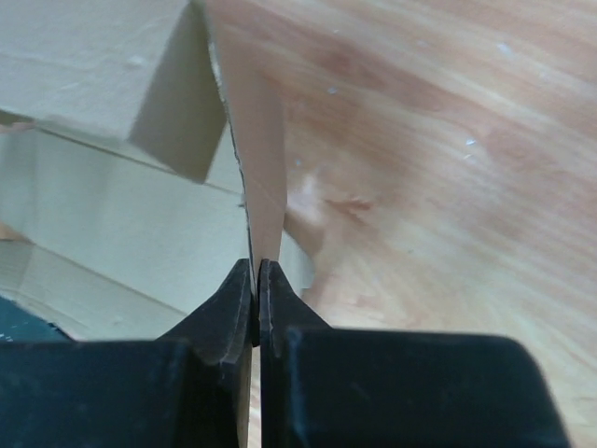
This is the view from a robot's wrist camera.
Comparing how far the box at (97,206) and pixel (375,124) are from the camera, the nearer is pixel (375,124).
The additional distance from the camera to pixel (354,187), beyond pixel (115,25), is 9 centimeters.
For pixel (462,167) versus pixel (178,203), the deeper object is pixel (178,203).
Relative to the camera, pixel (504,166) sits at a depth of 19 centimeters.
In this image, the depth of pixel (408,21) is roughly 19 centimeters.
